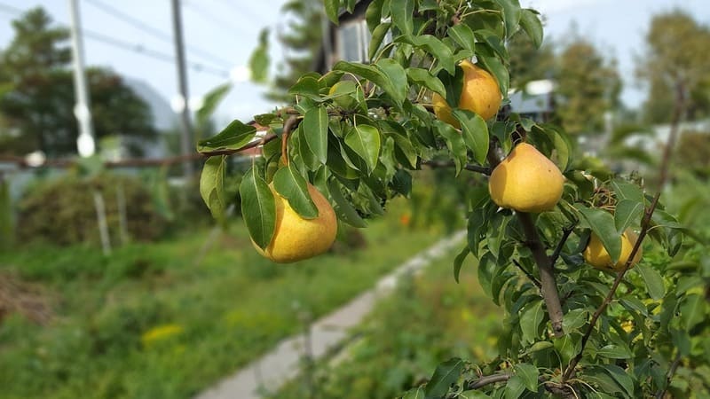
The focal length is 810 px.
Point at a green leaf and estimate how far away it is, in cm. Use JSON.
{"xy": [257, 207], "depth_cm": 70.2}
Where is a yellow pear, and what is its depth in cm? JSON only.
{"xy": [300, 230], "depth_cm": 72.6}
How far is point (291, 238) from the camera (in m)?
0.728
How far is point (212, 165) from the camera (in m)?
0.737
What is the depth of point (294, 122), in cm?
73.2
